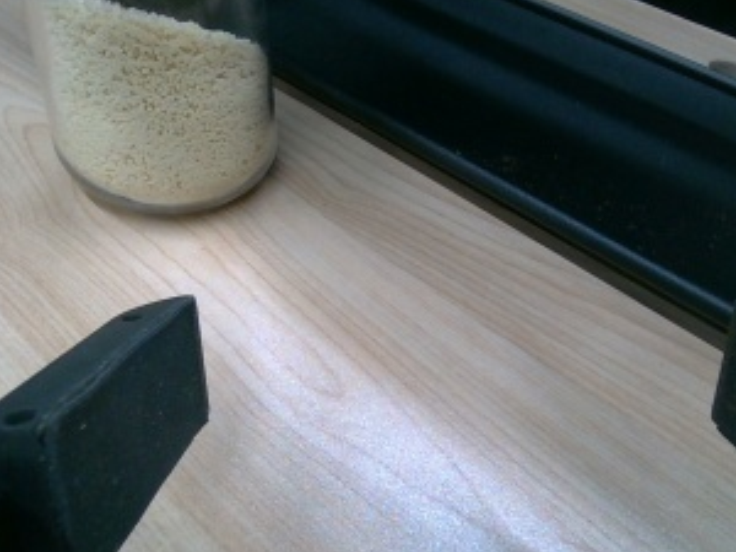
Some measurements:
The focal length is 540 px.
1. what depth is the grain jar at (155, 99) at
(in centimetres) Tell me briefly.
The grain jar at (155, 99) sits 12.7 cm from the camera.
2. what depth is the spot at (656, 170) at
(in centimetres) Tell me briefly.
The spot at (656, 170) sits 18.5 cm from the camera.
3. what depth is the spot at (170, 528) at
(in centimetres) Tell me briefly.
The spot at (170, 528) sits 9.8 cm from the camera.
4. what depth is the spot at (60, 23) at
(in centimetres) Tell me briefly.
The spot at (60, 23) sits 12.0 cm from the camera.
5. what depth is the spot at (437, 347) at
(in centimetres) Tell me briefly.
The spot at (437, 347) sits 13.4 cm from the camera.
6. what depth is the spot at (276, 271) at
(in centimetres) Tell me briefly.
The spot at (276, 271) sits 14.5 cm from the camera.
